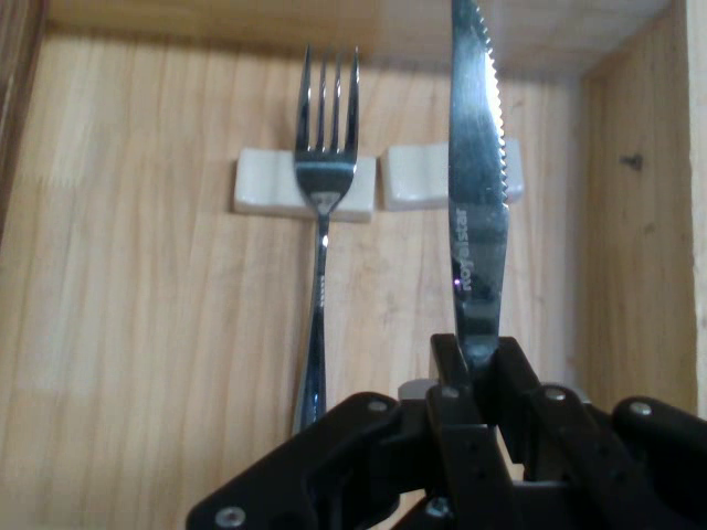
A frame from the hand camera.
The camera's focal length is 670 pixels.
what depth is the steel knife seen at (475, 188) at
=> Roughly 173 mm
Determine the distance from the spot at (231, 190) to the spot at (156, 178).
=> Roughly 41 mm
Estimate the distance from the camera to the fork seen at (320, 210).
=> Roughly 346 mm
